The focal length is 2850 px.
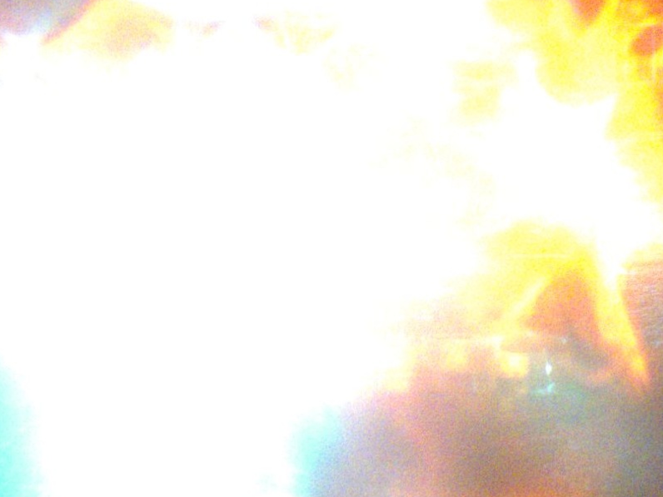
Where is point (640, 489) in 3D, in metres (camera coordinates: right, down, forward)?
(1.17, 0.91, 10.81)

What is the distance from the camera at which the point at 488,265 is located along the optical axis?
1323 cm

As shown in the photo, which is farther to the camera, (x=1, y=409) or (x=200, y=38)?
(x=200, y=38)

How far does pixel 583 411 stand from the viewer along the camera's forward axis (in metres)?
13.3

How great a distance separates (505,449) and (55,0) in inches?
2439

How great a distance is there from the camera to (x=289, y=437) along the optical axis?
13161 millimetres

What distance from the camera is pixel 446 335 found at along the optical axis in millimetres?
13243

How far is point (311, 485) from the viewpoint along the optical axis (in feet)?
43.6

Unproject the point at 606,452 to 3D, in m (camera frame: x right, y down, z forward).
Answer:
(1.18, 0.87, 12.25)

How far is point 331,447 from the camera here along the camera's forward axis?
524 inches

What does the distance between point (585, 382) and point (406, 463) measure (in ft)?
3.00

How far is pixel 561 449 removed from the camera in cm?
1305

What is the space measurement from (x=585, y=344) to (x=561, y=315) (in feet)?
0.67

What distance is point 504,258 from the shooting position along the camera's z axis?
43.4 ft

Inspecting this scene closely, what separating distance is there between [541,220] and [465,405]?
3.03ft

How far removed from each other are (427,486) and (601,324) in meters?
1.11

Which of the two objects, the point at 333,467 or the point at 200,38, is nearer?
the point at 333,467

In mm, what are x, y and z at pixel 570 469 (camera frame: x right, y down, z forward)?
(945, 871, 11317)

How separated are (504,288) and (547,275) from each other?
23 centimetres

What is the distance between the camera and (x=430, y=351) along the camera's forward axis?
1328 centimetres
